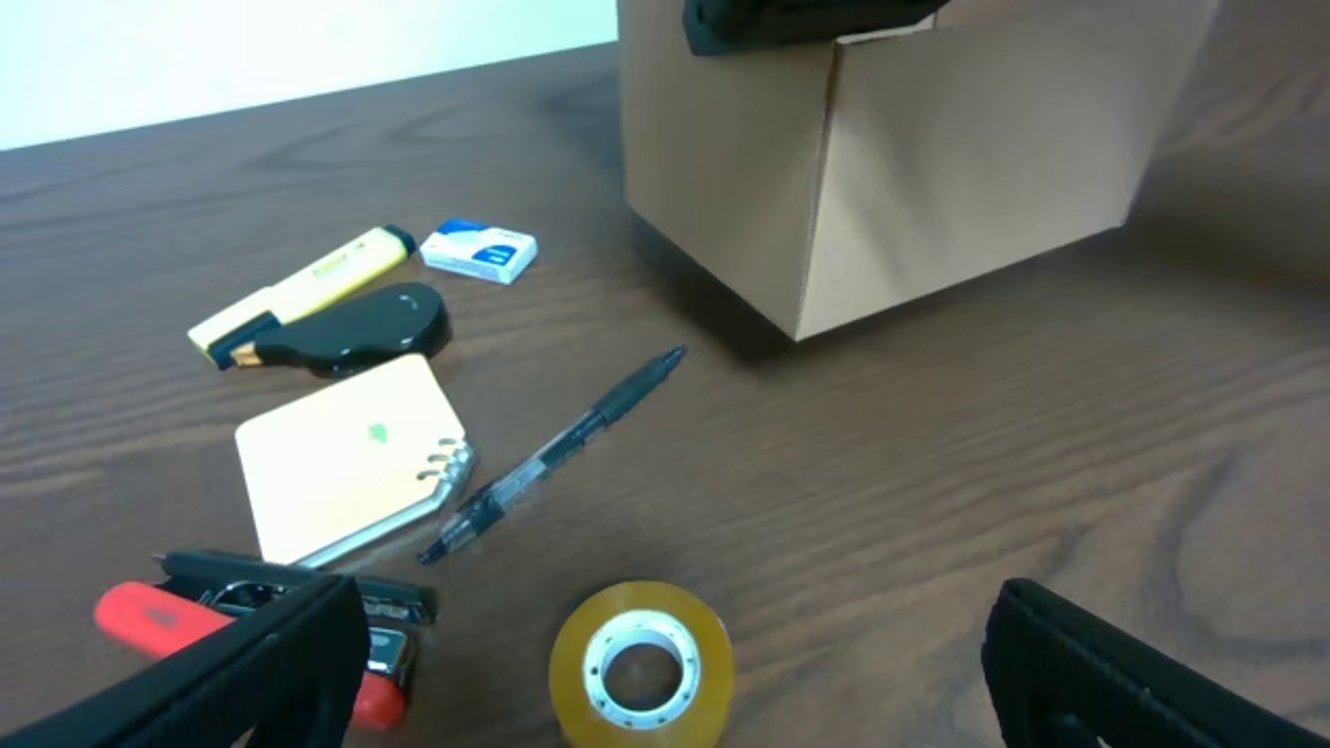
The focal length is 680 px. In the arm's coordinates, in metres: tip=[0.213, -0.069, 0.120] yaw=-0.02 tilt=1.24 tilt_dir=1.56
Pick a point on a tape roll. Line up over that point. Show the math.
Tape roll: at (653, 613)
Spot straight below the gripper: below the image
Offset right in the image ≈ -0.006 m
Offset up in the image ≈ 0.054 m
Image right, in the arm's axes = (cos(yaw), sin(yaw)) = (cos(-0.02), sin(-0.02)) = (1.000, -0.020)
Image up, in the arm's axes = (-sin(yaw), cos(yaw)) = (0.020, 1.000)
Move = offset right × image right + offset up × image up = -0.006 × (1.000, -0.020) + 0.054 × (0.020, 1.000) = (-0.005, 0.054) m
Target = tip + move = (0.213, -0.069) + (-0.005, 0.054) = (0.208, -0.015) m
Distance to move = √((-0.005)² + 0.054²) = 0.054 m
Lined up before moving (within 0.02 m)? 0.054 ≥ 0.02, so no
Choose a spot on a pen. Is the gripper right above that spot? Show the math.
Pen: at (491, 499)
Spot straight below the gripper: below the image
Offset right in the image ≈ -0.069 m
Offset up in the image ≈ 0.105 m
Image right, in the arm's axes = (cos(yaw), sin(yaw)) = (cos(-0.02), sin(-0.02)) = (1.000, -0.020)
Image up, in the arm's axes = (-sin(yaw), cos(yaw)) = (0.020, 1.000)
Move = offset right × image right + offset up × image up = -0.069 × (1.000, -0.020) + 0.105 × (0.020, 1.000) = (-0.067, 0.106) m
Target = tip + move = (0.213, -0.069) + (-0.067, 0.106) = (0.146, 0.037) m
Distance to move = √((-0.067)² + 0.106²) = 0.125 m
Lined up (within 0.02 m)? 0.125 ≥ 0.02, so no
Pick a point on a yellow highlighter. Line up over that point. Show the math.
Yellow highlighter: at (287, 300)
Spot straight below the gripper: below the image
Offset right in the image ≈ -0.190 m
Offset up in the image ≈ 0.215 m
Image right, in the arm's axes = (cos(yaw), sin(yaw)) = (cos(-0.02), sin(-0.02)) = (1.000, -0.020)
Image up, in the arm's axes = (-sin(yaw), cos(yaw)) = (0.020, 1.000)
Move = offset right × image right + offset up × image up = -0.190 × (1.000, -0.020) + 0.215 × (0.020, 1.000) = (-0.186, 0.219) m
Target = tip + move = (0.213, -0.069) + (-0.186, 0.219) = (0.027, 0.150) m
Distance to move = √((-0.186)² + 0.219²) = 0.287 m
Lined up before moving (within 0.02 m)? 0.287 ≥ 0.02, so no
